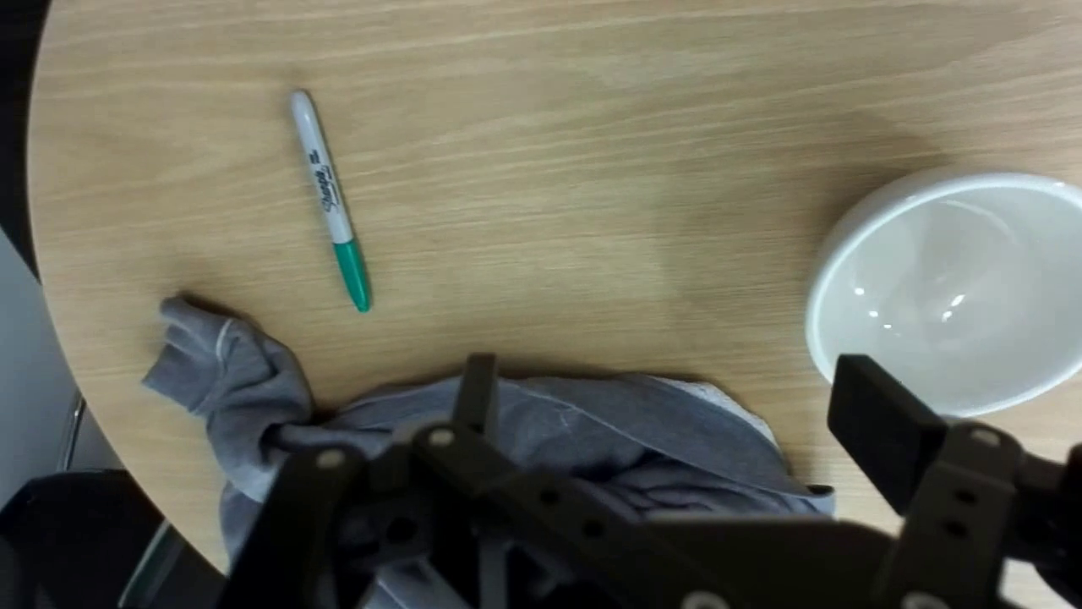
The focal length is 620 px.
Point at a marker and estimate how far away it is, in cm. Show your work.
Position in the image: (347, 252)
Endpoints: (297, 91), (365, 311)
Span in pixels = √((365 − 297)² + (311 − 91)²) = 230 px
Real span ≈ 13.5 cm
Depth = focal length × real span / span in pixels = 620 × 13.5 / 230 = 36.4 cm
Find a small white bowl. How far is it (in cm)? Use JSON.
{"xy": [944, 297], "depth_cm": 34.2}
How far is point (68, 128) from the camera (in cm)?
35.7
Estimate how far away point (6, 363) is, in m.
1.235
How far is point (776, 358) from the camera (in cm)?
38.0
